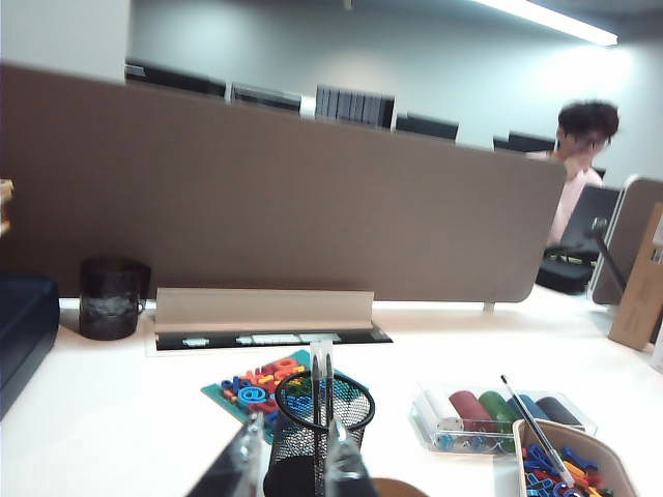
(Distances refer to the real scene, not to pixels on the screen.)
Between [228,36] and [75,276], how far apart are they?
4790 millimetres

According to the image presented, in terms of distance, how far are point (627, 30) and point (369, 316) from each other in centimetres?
541.2

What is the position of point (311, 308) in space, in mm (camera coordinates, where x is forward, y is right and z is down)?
(808, -50, 101)

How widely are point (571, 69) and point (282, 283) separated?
5353 millimetres

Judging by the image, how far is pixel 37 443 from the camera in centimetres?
43.7

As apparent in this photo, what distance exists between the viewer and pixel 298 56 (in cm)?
501.8

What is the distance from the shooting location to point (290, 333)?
0.759m

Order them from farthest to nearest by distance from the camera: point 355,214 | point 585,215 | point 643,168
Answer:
1. point 643,168
2. point 585,215
3. point 355,214

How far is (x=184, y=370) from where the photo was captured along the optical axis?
0.601 metres

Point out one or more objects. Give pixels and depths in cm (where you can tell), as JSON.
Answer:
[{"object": "dark mug", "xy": [109, 298], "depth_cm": 63.0}, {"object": "tray", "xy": [591, 448], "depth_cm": 52.0}, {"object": "pen container", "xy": [347, 415]}]

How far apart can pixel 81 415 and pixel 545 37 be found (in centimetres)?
571.0

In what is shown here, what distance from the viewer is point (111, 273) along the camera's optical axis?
623 millimetres

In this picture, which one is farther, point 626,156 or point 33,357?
point 626,156

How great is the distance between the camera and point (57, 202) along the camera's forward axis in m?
0.644

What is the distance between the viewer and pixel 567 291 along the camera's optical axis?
51.10 inches

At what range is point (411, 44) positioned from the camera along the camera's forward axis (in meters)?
5.044

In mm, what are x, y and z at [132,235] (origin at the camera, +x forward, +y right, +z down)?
(694, -306, -21)

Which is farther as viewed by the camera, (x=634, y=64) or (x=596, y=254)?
(x=634, y=64)
